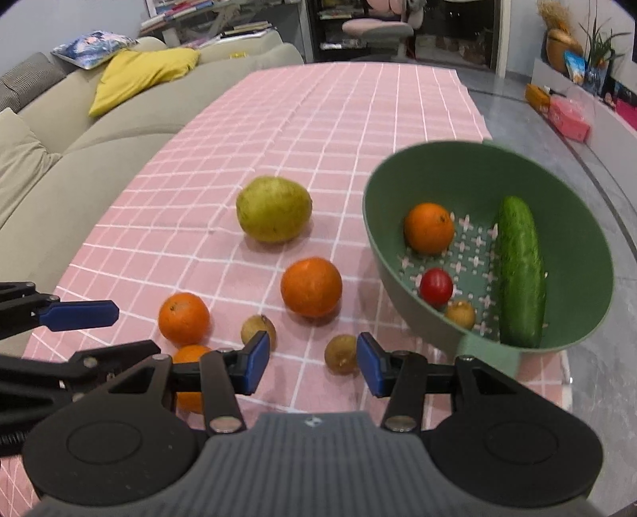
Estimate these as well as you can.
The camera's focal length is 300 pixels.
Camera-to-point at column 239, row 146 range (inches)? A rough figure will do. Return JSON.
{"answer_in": 17}

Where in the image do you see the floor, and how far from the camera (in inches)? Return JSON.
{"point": [516, 116], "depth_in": 51}

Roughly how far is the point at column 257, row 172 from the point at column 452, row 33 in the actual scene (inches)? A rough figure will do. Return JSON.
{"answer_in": 147}

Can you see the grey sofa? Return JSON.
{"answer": true}

